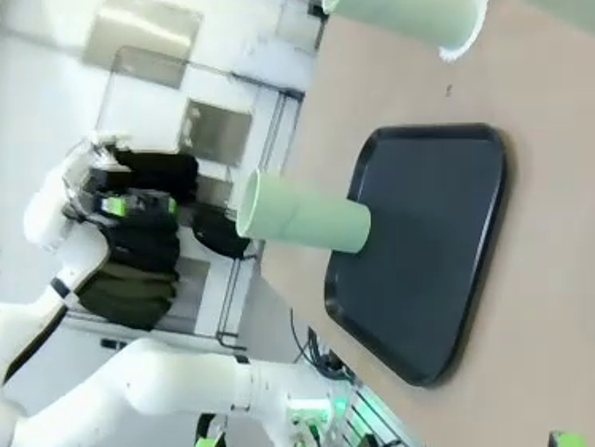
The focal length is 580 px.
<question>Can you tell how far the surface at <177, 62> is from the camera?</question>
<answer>14.0 ft</answer>
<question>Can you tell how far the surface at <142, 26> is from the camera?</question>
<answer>13.7 ft</answer>
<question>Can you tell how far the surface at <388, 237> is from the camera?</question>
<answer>2.2 ft</answer>
